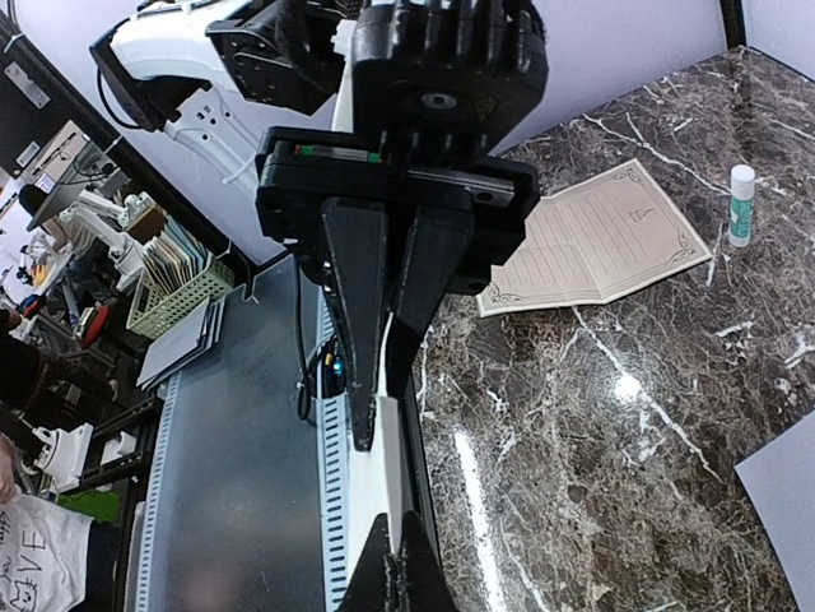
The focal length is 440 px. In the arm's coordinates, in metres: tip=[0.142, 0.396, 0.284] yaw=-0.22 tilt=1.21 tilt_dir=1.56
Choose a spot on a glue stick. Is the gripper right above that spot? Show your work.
Glue stick: pixel (743, 175)
Where the gripper would land: (565, 577)
Gap right in the picture ≈ 0.249 m
Gap up in the picture ≈ 0.255 m
Picture right, in the arm's axes = (cos(yaw), sin(yaw)) = (cos(-0.22), sin(-0.22)) = (0.976, -0.218)
Picture up, in the arm's axes = (-sin(yaw), cos(yaw)) = (0.218, 0.976)
Move = gap right × picture right + gap up × picture up = 0.249 × (0.976, -0.218) + 0.255 × (0.218, 0.976) = (0.299, 0.195) m
New position = tip + move = (0.142, 0.396) + (0.299, 0.195) = (0.441, 0.591) m
Length of the move = √(0.299² + 0.195²) = 0.357 m
Lined up (within 0.02 m)? 0.357 ≥ 0.02, so no
